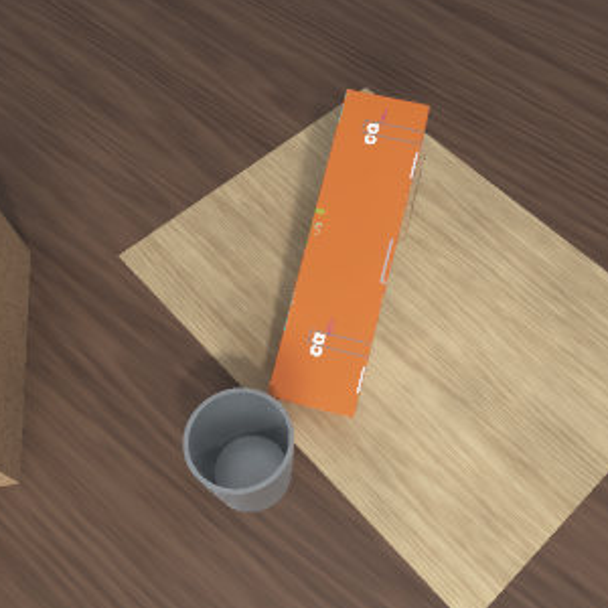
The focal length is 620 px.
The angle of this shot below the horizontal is 60°.
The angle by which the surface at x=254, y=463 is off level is 0°.
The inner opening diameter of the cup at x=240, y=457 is 5.5 cm.
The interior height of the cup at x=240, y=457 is 6.5 cm.
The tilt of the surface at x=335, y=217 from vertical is 71°.
